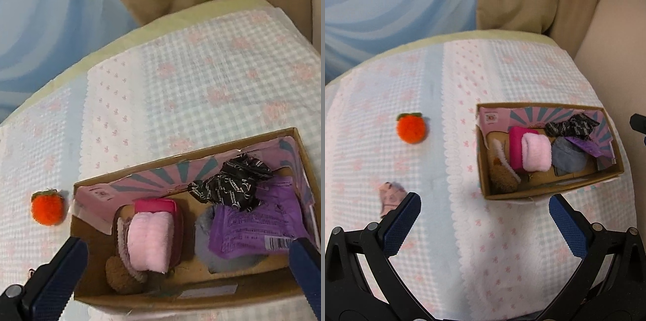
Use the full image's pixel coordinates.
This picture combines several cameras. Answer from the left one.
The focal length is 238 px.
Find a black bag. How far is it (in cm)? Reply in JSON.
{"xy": [231, 188], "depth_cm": 24.3}
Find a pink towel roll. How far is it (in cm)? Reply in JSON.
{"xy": [148, 243], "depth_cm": 25.6}
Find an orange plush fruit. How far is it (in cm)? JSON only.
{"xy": [47, 208], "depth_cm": 39.4}
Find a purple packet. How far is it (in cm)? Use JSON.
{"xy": [248, 225], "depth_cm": 22.4}
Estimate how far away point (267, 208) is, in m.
0.249
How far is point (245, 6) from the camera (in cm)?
47.6
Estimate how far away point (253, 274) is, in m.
0.262
